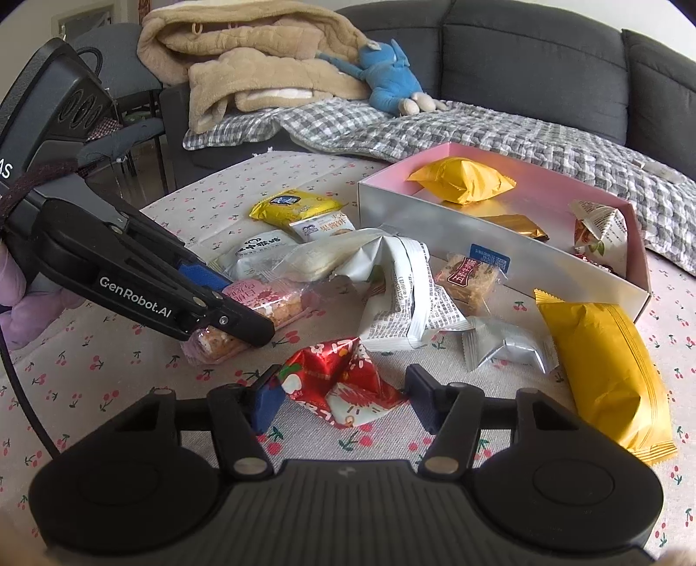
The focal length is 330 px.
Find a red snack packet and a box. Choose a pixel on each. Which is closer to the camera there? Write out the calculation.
Red snack packet: pixel (334, 378), depth ≈ 12.2 cm
Box: pixel (533, 264), depth ≈ 19.9 cm
Compare the depths: 12.2 < 19.9
Closer to the camera: red snack packet
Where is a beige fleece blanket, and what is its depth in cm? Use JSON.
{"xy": [230, 48], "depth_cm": 70.7}
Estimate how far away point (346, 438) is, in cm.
14.1
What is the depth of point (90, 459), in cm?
4.6
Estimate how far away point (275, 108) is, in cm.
68.6
